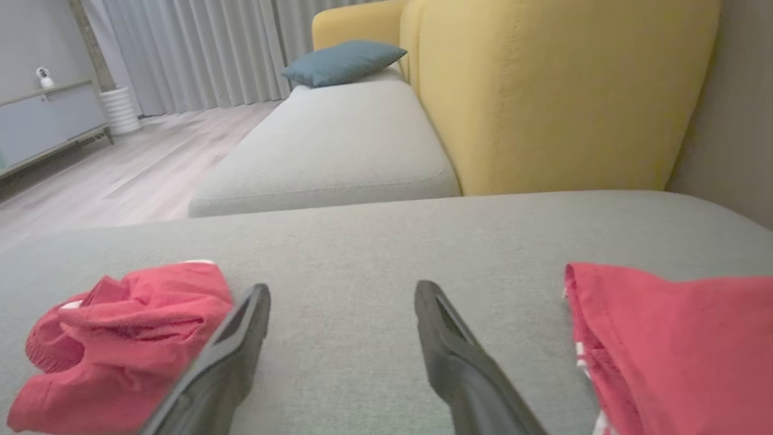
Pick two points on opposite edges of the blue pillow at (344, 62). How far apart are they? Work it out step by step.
Physical span: about 54.2 cm
Opposite edges: (289, 79), (397, 47)
Apparent span = sqrt((397 - 289)^2 + (79 - 47)^2) = 113 px
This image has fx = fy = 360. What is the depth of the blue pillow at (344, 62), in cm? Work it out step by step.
Depth = focal length * physical span / apparent span = 360 * 54.2 / 113 = 172.7 cm
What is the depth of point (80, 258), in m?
0.49
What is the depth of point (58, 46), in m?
2.80
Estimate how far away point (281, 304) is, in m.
0.34
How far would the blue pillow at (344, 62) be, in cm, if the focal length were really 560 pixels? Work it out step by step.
Depth = focal length * physical span / apparent span = 560 * 54.2 / 113 = 268.6 cm
